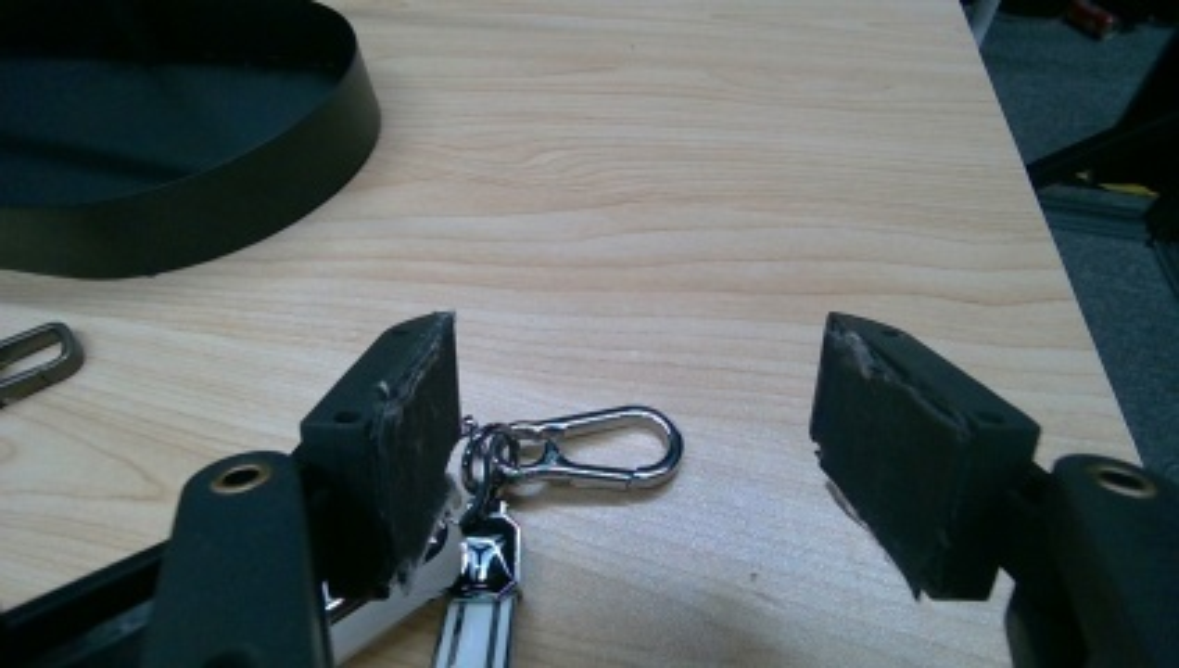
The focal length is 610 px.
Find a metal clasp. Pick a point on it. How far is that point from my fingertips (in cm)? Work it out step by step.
Where the fingertips would meet: at (636, 369), depth ≈ 11.2 cm
Metal clasp: at (554, 468), depth ≈ 14.1 cm
Ahead = object depth - fingertip depth = 14.1 - 11.2 = 2.9 cm
Right of the fingertips ≈ -1.7 cm
Down from the fingertips ≈ 2.5 cm
Total distance = sqrt(ahead^2 + right^2 + down^2) = sqrt(2.9^2 + (-1.7)^2 + 2.5^2) = 4.2 cm
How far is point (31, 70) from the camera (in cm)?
30.4
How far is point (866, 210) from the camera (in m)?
0.20
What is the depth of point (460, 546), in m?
0.12
